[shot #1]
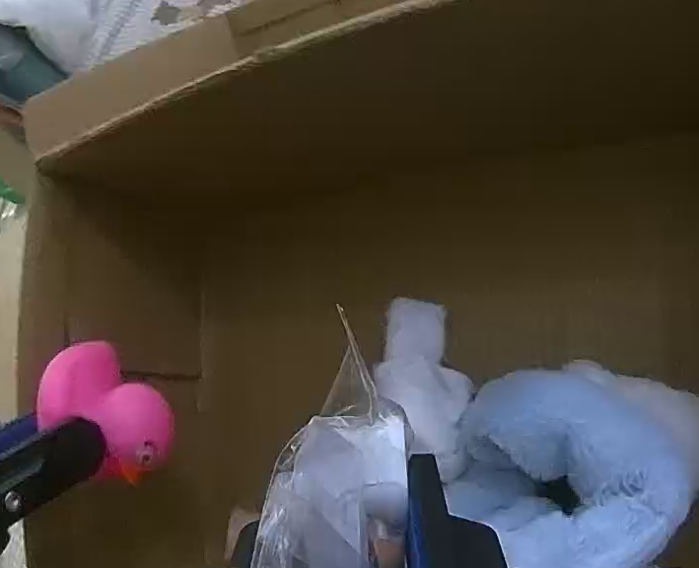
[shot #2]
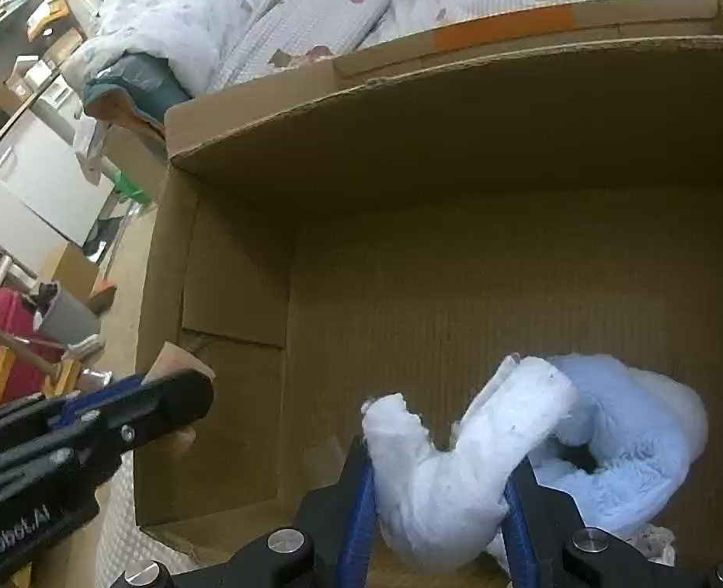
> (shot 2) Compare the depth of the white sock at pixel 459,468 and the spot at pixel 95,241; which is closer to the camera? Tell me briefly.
The nearer one is the white sock at pixel 459,468.
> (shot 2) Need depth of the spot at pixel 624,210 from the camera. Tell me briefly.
Approximately 19.7 cm.
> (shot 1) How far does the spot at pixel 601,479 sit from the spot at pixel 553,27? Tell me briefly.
It's about 12.2 cm.
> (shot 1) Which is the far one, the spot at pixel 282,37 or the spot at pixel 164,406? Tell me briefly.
The spot at pixel 282,37, it's more distant.
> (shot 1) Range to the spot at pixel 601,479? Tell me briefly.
The depth is 14.7 cm.
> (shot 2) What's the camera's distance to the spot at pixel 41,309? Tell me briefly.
158.0 cm, roughly.
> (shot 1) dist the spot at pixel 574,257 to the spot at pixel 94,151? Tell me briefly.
They're about 18.5 cm apart.
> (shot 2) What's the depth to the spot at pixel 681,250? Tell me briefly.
Approximately 17.9 cm.
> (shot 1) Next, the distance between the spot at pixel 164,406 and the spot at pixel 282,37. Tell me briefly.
Looks like 24.9 cm.
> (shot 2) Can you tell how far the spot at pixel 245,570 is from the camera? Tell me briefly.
6.9 cm, roughly.
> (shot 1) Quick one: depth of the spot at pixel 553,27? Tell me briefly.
14.5 cm, roughly.
